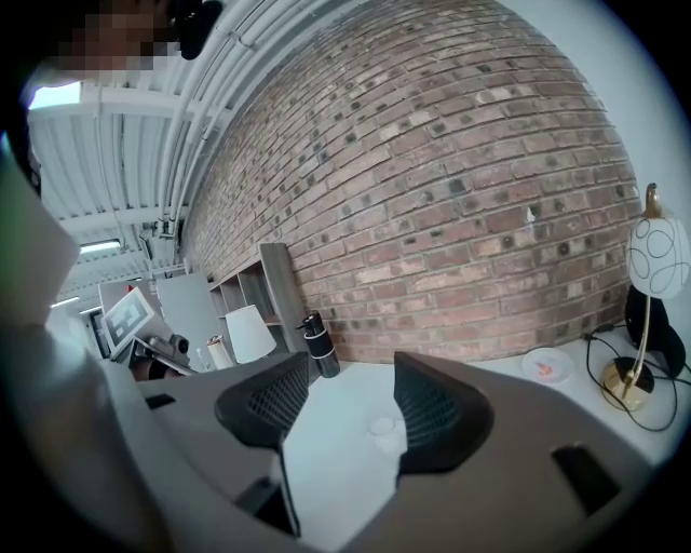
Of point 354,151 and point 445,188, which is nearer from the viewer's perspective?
point 445,188

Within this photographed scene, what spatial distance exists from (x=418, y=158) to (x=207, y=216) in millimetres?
1810

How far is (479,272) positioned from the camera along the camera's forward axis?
37.0 cm

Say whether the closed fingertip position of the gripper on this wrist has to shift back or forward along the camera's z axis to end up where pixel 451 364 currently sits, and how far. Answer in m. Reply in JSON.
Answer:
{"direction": "back", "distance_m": 0.035}

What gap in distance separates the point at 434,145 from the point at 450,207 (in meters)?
0.19

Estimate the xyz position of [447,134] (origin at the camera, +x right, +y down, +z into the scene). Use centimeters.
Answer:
(27.5, -38.8, 32.7)

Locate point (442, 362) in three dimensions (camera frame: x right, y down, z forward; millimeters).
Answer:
(51, 48, 75)

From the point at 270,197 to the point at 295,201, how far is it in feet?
0.62

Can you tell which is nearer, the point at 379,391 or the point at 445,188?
the point at 445,188

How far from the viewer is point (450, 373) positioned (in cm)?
6.2

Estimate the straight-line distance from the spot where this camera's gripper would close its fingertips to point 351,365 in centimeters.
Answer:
61.2

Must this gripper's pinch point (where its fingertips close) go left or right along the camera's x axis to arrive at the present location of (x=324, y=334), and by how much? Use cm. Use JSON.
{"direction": "left", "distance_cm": 8.1}

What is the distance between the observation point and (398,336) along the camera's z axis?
1.721 feet

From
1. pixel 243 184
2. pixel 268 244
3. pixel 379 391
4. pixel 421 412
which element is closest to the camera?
pixel 421 412

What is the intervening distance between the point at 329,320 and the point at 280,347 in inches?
15.46

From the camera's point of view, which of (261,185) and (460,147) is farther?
(261,185)

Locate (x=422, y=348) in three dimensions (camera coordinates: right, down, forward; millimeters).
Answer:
(247, 246, 489)

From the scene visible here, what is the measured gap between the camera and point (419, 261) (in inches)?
17.65

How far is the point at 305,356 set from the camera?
97 mm

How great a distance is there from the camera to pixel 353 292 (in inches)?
22.94

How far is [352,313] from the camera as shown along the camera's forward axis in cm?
60.4

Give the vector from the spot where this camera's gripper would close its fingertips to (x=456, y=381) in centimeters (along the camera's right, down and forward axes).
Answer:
(5.3, -0.7, -5.1)

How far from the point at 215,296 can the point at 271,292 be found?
0.84 m

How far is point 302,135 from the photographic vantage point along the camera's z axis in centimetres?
55.6

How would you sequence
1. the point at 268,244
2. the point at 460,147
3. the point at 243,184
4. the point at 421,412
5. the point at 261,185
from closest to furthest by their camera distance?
1. the point at 421,412
2. the point at 460,147
3. the point at 268,244
4. the point at 261,185
5. the point at 243,184

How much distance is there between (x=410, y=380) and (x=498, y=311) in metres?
0.47

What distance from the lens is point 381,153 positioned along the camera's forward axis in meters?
0.43
